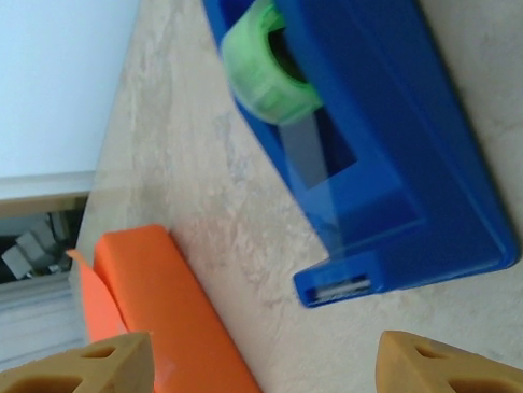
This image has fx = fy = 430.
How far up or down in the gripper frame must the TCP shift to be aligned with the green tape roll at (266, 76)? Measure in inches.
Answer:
The gripper should go 1.8 inches up.
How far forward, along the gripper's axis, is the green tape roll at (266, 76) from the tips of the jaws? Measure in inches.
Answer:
3.0 inches along the approach axis.
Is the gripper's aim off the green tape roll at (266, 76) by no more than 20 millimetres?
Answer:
No.
